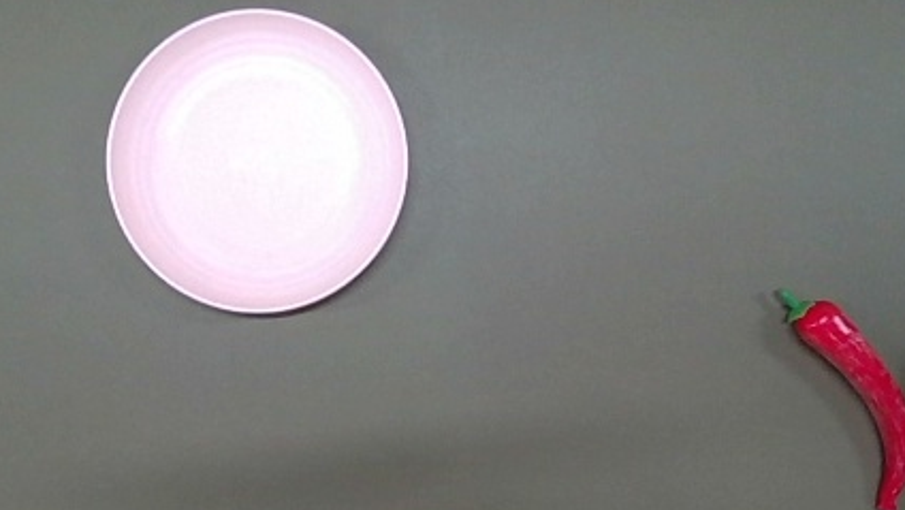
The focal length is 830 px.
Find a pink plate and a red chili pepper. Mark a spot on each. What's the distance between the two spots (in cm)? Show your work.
Pink plate: at (257, 135), depth ≈ 55.9 cm
Red chili pepper: at (831, 333), depth ≈ 54.8 cm
Gap across the image ≈ 40.6 cm
Depth gap = 55.9 − 54.8 = 1.1 cm
Total distance = √(gap across the image² + depth gap²) = √(40.6² + 1.1²) = 40.6 cm
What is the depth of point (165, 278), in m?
0.551
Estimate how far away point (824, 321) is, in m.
0.548
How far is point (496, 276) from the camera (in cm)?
56.8
